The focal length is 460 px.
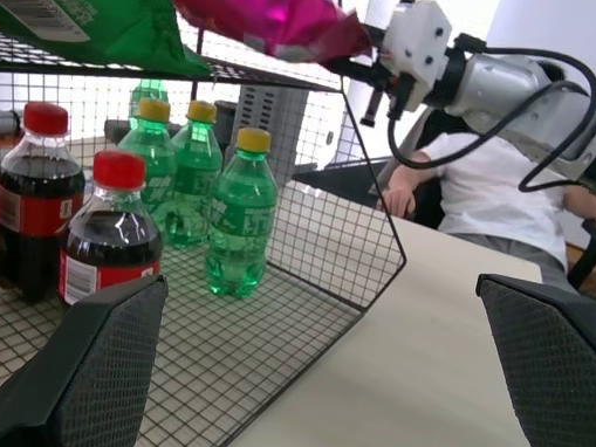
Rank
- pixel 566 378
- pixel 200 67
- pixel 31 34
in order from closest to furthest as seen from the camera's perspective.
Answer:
pixel 566 378 → pixel 31 34 → pixel 200 67

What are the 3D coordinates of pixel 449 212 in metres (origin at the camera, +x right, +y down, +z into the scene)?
(0.437, -0.031, 1.356)

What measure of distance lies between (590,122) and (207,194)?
0.342m

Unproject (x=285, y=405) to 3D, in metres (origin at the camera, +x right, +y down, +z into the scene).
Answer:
(-0.009, 0.130, 0.323)

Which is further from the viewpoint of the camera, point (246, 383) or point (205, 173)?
point (205, 173)

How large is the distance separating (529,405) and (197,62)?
0.714ft

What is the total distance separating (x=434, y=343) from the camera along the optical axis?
0.446 meters

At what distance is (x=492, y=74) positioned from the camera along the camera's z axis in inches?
14.36

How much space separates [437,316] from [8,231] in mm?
410

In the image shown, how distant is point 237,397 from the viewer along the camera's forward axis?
1.050 feet

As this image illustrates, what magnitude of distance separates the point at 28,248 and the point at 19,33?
0.213m

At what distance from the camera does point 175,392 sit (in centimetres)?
31.1

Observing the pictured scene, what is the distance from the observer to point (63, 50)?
18.5 centimetres

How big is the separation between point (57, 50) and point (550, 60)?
361 millimetres

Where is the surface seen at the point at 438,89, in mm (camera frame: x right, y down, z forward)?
(111, -106, 375)

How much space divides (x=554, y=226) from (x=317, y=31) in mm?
1180

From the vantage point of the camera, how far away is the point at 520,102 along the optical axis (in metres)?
0.366

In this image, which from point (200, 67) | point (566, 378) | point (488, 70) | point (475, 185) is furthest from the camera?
point (475, 185)

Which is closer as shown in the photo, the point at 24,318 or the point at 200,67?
the point at 200,67

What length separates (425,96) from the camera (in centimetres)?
37.9

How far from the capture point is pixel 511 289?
3.65 inches

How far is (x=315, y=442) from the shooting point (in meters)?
0.297

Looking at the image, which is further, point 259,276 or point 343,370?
point 259,276
